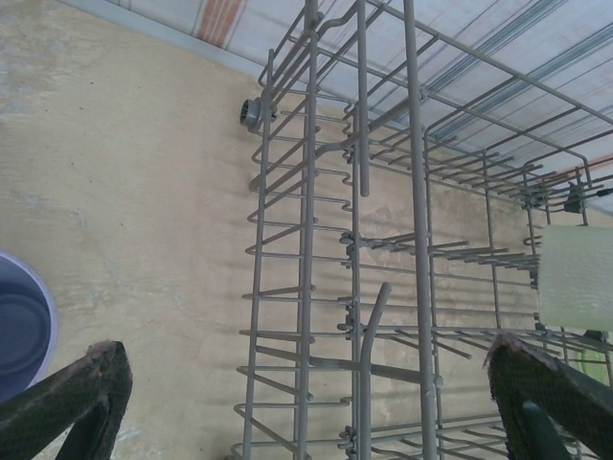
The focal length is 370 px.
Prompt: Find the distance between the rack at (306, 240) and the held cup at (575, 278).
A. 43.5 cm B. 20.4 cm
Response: B

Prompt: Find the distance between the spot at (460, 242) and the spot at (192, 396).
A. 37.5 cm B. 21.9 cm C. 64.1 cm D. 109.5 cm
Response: A

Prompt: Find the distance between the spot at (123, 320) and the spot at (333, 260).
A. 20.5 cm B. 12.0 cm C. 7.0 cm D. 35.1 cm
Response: A

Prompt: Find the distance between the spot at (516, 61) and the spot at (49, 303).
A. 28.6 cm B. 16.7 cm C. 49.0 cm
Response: C

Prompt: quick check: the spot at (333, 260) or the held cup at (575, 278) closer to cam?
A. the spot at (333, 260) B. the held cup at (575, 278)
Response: B

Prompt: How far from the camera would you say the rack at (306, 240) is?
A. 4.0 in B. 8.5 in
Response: B

